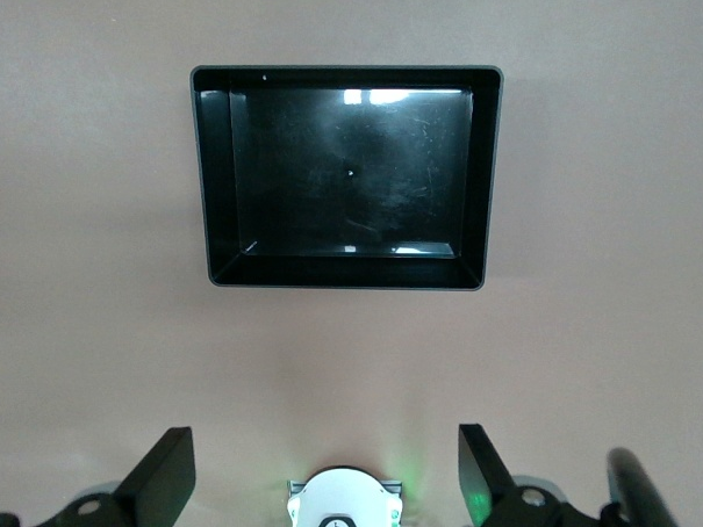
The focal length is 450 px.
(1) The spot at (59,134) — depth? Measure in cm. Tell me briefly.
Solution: 59.4 cm or so.
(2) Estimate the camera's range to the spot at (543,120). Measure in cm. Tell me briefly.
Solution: It's about 55.3 cm away.
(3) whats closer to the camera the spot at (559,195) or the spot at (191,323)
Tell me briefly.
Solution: the spot at (559,195)
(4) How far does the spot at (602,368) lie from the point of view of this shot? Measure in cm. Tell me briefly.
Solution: About 64.4 cm.
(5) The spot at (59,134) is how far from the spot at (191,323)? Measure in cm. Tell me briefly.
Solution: Close to 30.7 cm.
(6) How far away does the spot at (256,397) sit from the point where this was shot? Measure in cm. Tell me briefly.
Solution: Looks like 69.6 cm.
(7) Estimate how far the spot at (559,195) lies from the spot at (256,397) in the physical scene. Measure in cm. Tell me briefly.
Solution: 52.5 cm or so.
